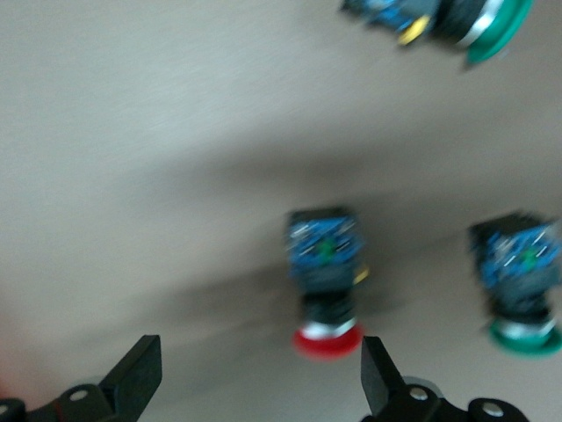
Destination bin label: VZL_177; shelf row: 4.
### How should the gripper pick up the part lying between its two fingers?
Close the fingers gently around the sides of its body, keeping clear of the wide cap.

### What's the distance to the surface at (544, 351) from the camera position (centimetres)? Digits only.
18.9

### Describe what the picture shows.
A slightly blurry view of a pale surface with three push-button switches on it and two black gripper fingers at the bottom edge.

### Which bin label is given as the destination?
The destination bin label is VZL_177.

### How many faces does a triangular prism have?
Five faces

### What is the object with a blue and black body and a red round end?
A push-button switch

